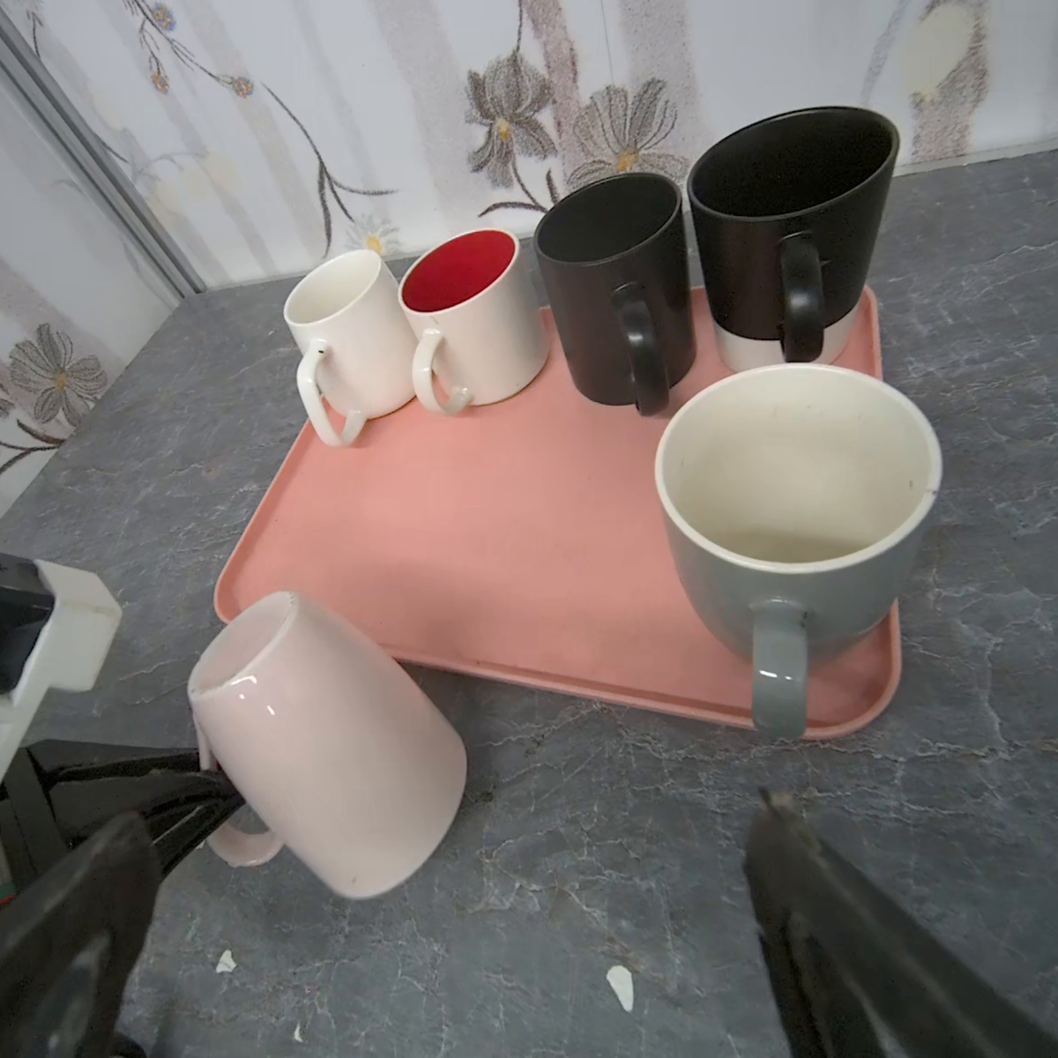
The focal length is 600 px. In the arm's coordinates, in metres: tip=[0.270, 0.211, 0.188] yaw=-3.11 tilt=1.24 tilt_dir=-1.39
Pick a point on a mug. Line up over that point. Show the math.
Mug: at (330, 733)
Going straight down, the gripper lands at: (642, 983)
Gap right in the picture ~ -0.079 m
Gap up in the picture ~ 0.064 m
Picture right, in the arm's axes = (cos(yaw), sin(yaw)) = (cos(-3.11), sin(-3.11)) = (-1.000, -0.032)
Picture up, in the arm's axes = (-sin(yaw), cos(yaw)) = (0.032, -1.000)
Move = gap right * picture right + gap up * picture up = -0.079 * (-1.000, -0.032) + 0.064 * (0.032, -1.000) = (0.081, -0.061) m
New position = tip + move = (0.270, 0.211) + (0.081, -0.061) = (0.351, 0.150) m
Length of the move = sqrt(0.081**2 + (-0.061)**2) = 0.101 m
Already lined up (within 0.02 m)? 0.101 >= 0.02, so no
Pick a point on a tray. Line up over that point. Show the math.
Tray: at (450, 512)
Going straight down, the gripper lands at: (642, 983)
Gap right in the picture ~ -0.065 m
Gap up in the picture ~ 0.227 m
Picture right, in the arm's axes = (cos(yaw), sin(yaw)) = (cos(-3.11), sin(-3.11)) = (-1.000, -0.032)
Picture up, in the arm's axes = (-sin(yaw), cos(yaw)) = (0.032, -1.000)
Move = gap right * picture right + gap up * picture up = -0.065 * (-1.000, -0.032) + 0.227 * (0.032, -1.000) = (0.072, -0.225) m
New position = tip + move = (0.270, 0.211) + (0.072, -0.225) = (0.342, -0.014) m
Length of the move = sqrt(0.072**2 + (-0.225)**2) = 0.236 m
Already lined up (within 0.02 m)? 0.236 >= 0.02, so no
